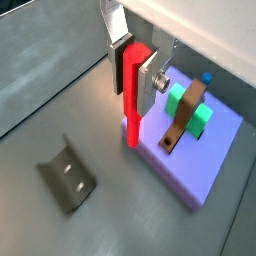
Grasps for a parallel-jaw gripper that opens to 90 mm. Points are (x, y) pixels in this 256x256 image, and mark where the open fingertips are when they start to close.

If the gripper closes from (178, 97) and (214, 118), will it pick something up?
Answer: Yes

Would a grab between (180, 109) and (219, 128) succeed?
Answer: No

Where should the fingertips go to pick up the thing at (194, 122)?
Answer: [[174, 111], [210, 106]]

